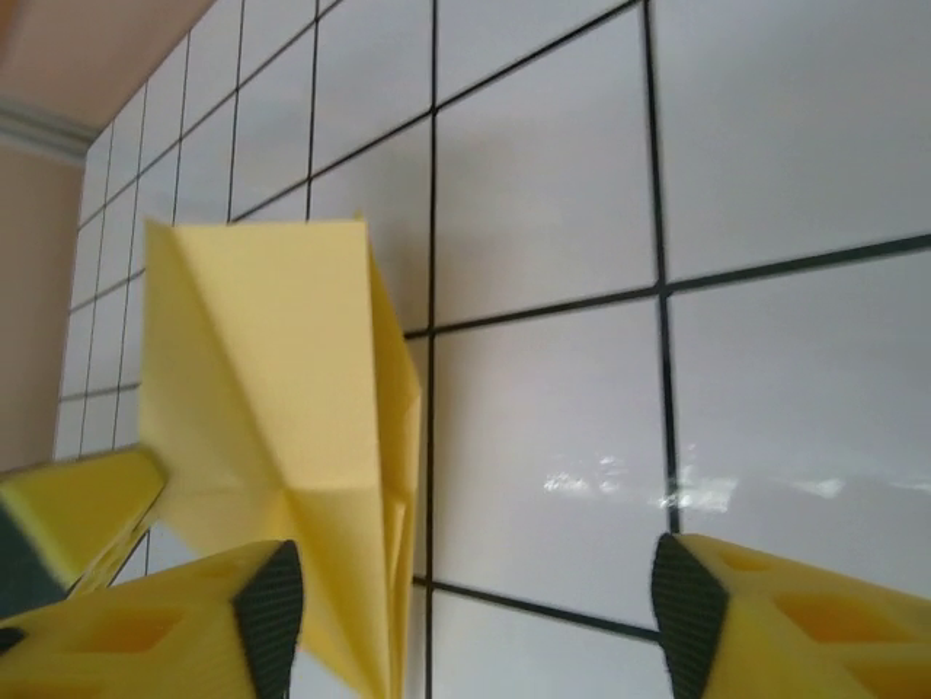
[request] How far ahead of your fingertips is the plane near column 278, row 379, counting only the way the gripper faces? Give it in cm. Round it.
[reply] 10
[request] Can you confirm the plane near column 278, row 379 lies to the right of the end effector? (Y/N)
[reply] N
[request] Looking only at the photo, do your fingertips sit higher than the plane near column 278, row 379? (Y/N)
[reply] N
